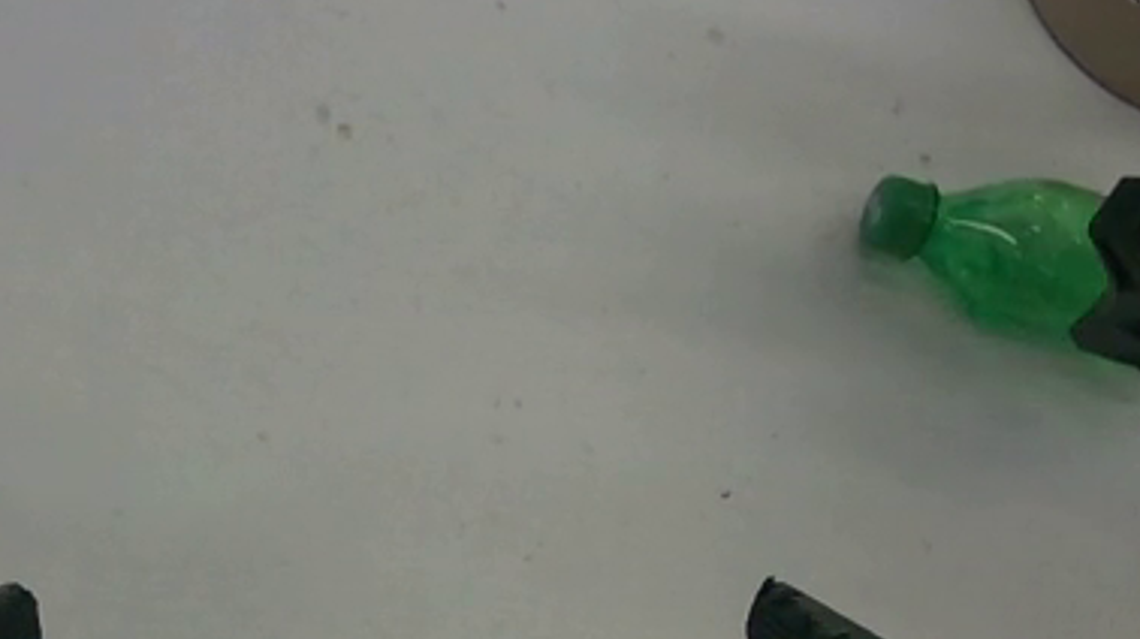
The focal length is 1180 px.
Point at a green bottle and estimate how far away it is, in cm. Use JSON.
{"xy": [1005, 248], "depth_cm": 45.9}
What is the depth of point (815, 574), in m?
0.438
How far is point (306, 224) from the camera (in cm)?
44.0
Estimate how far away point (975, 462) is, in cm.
47.1
